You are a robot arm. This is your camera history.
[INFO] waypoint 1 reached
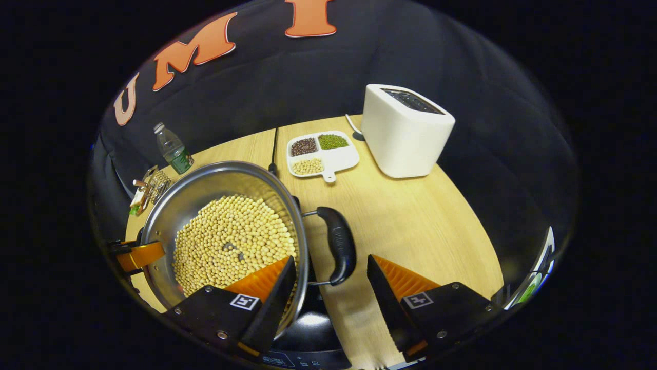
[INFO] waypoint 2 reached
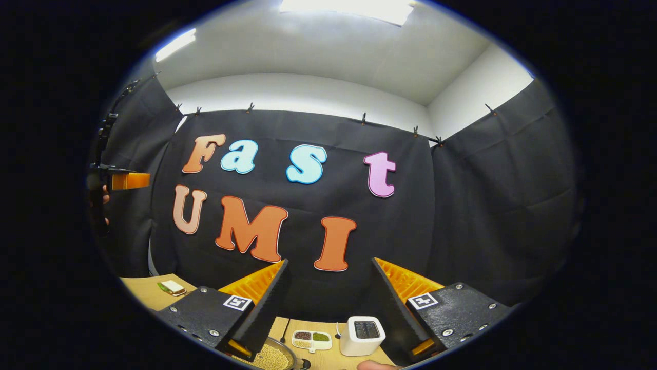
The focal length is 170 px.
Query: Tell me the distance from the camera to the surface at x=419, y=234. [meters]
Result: Approximately 0.695 metres.
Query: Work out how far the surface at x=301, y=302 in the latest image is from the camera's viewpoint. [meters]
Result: Approximately 0.549 metres.
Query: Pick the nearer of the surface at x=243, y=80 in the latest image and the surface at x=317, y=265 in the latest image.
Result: The surface at x=317, y=265 in the latest image.
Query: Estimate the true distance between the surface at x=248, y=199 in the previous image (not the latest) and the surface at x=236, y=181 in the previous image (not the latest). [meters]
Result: Approximately 0.033 metres.
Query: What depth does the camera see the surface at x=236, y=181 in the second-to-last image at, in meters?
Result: Approximately 0.194 metres.
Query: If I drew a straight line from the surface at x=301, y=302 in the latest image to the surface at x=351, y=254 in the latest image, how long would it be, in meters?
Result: Approximately 0.349 metres.
